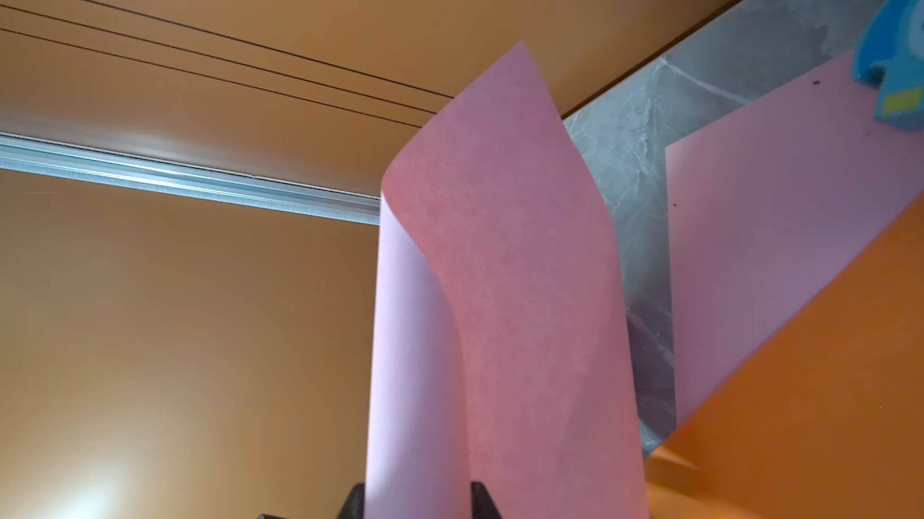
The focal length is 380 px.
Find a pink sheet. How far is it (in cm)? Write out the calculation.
Pixel: (788, 183)
Opposite edges: (692, 134), (831, 279)
Apparent span = sqrt((831 - 692)**2 + (279 - 134)**2) = 201 px
Physical span ~ 9.9 cm
Depth = focal length * physical span / apparent span = 380 * 9.9 / 201 = 18.7 cm
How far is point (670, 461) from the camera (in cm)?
21.3
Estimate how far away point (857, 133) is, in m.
0.151
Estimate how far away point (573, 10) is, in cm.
24.6
